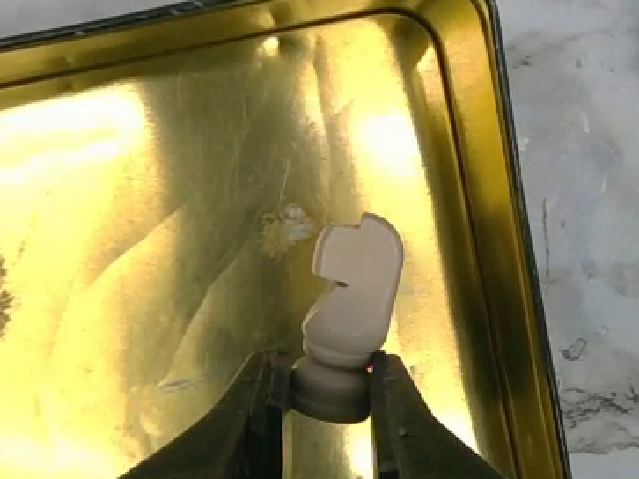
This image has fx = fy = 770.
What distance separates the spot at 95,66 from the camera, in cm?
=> approx. 19.3 cm
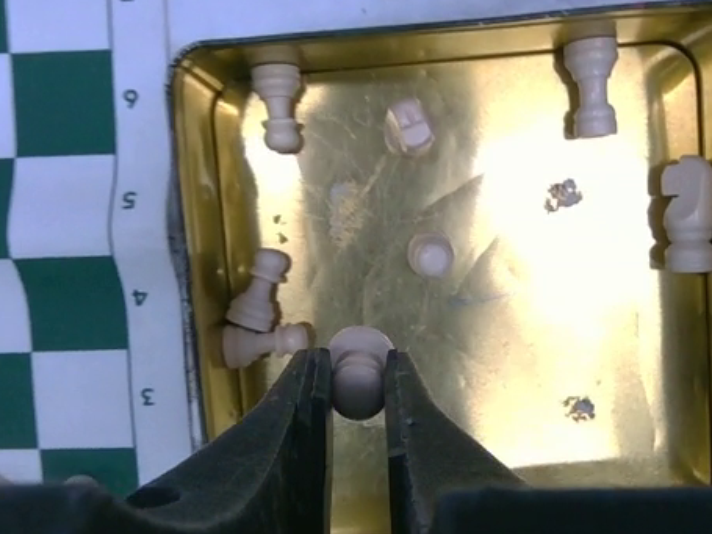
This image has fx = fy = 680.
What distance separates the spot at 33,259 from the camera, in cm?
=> approx. 24.8 cm
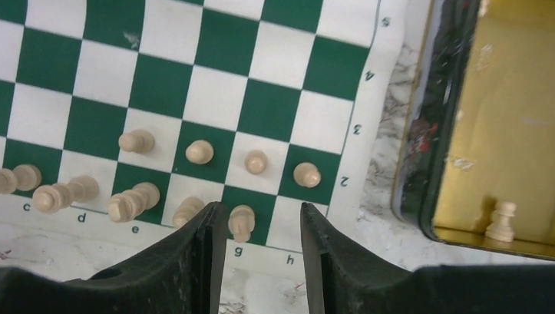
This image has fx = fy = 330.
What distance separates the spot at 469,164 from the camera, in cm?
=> approx. 23.6 cm
